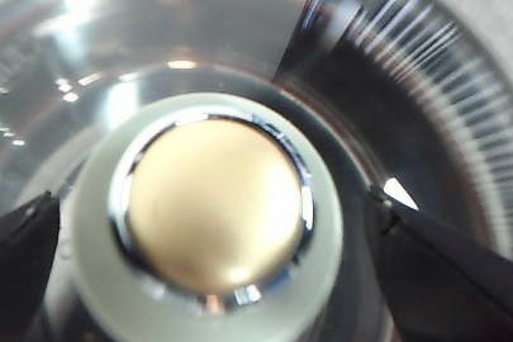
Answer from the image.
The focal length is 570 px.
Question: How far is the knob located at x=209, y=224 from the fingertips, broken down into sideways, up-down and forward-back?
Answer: left: 0.000 m; down: 0.002 m; back: 0.004 m

